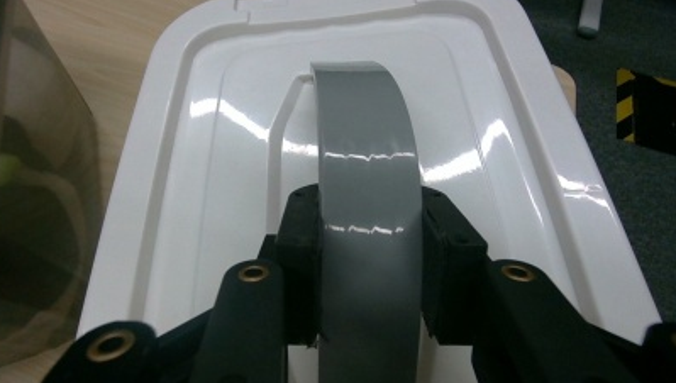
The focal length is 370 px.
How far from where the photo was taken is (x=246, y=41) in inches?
7.22

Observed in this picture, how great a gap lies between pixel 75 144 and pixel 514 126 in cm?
26.5

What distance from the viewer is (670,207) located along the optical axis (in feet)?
3.480

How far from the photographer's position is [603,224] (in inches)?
4.13

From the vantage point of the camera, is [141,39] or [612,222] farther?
[141,39]

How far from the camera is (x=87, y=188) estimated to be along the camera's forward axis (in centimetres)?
25.4

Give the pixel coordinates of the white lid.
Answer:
[187,156]

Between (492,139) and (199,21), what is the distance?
6.01 inches

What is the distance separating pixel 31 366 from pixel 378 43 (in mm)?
264

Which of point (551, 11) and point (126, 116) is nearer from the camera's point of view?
point (126, 116)

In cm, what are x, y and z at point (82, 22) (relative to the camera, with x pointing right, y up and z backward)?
(-25.8, 17.0, -36.4)

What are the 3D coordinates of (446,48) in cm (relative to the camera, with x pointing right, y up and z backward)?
(5.1, 6.7, -17.2)

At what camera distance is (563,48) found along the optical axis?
138.0 centimetres

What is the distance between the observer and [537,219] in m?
0.122

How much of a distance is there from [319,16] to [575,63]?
4.925ft

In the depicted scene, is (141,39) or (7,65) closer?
(7,65)

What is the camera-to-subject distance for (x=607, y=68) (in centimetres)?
133.6

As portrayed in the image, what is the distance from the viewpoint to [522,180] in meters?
0.131
